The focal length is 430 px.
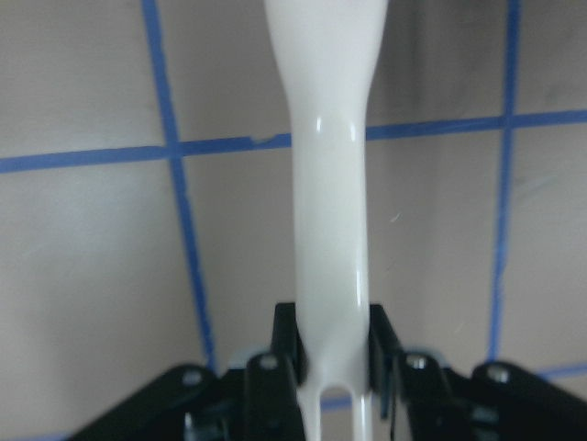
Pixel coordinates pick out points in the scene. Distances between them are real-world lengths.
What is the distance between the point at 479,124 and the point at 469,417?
0.958 ft

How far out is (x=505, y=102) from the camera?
33.0 centimetres

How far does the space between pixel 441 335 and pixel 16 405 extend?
36.3 cm

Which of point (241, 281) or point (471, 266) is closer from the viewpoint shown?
point (241, 281)

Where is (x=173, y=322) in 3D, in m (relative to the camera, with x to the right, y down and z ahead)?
(-0.102, 0.083, 0.344)

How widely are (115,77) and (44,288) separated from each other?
0.538ft

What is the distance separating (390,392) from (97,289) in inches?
10.80

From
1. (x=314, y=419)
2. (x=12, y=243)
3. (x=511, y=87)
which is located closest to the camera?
(x=314, y=419)

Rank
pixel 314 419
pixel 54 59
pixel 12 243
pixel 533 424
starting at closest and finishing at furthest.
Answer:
1. pixel 533 424
2. pixel 314 419
3. pixel 54 59
4. pixel 12 243

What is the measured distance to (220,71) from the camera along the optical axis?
11.53 inches

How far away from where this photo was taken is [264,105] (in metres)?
0.304

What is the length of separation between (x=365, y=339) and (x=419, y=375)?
0.037m

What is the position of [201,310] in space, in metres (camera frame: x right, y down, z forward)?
(-0.080, 0.073, 0.344)

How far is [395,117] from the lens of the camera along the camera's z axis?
0.321 metres

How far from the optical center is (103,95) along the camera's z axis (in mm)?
286

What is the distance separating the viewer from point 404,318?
0.376 m

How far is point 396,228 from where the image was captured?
1.144 feet

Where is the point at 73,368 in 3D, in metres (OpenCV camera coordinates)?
(-0.182, 0.120, 0.343)

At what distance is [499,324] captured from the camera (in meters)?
0.394

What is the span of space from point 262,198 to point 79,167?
0.129 m

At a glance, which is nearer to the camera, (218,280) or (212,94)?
(212,94)

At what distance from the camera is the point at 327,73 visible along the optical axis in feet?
0.437

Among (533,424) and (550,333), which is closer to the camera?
(533,424)
